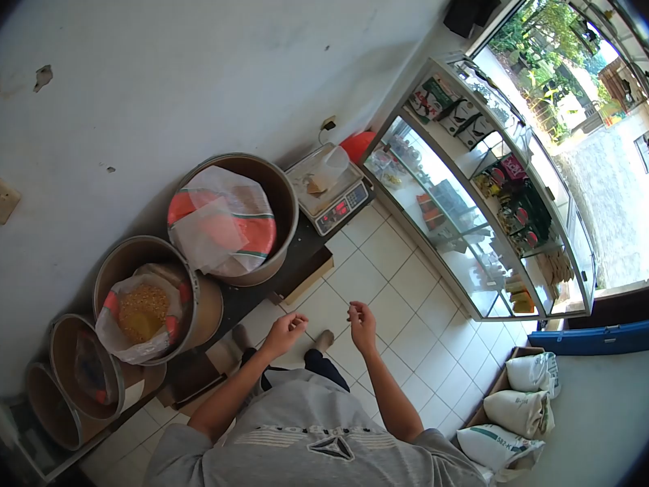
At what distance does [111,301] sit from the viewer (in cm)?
53.1

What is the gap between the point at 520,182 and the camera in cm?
89.8

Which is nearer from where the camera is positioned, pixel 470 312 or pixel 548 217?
pixel 548 217

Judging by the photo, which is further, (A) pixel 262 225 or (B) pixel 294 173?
(B) pixel 294 173

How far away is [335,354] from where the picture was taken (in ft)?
4.291

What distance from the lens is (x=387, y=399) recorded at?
466mm

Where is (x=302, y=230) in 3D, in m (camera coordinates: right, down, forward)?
(-0.096, -0.057, 1.108)

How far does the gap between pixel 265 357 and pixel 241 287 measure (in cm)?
61.3

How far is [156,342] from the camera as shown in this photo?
1.637ft

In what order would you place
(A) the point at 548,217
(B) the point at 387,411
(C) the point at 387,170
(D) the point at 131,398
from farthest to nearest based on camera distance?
(C) the point at 387,170, (A) the point at 548,217, (D) the point at 131,398, (B) the point at 387,411

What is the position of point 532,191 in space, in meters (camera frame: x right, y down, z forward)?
(0.997, -0.247, 0.870)

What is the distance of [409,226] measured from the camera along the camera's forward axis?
62.26 inches

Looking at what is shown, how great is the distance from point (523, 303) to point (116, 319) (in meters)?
2.077

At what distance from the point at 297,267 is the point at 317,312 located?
19.62 inches

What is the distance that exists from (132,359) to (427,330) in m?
1.659

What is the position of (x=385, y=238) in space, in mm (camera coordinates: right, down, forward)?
(425, -37, 1700)

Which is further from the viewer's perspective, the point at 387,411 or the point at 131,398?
the point at 131,398

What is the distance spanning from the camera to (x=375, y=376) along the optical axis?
0.512 m

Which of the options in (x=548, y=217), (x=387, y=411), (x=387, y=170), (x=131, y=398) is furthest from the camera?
(x=387, y=170)

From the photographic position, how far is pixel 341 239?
155.3 cm

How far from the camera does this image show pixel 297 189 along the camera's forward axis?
1072 mm

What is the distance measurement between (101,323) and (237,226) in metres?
0.511

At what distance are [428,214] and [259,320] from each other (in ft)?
4.002
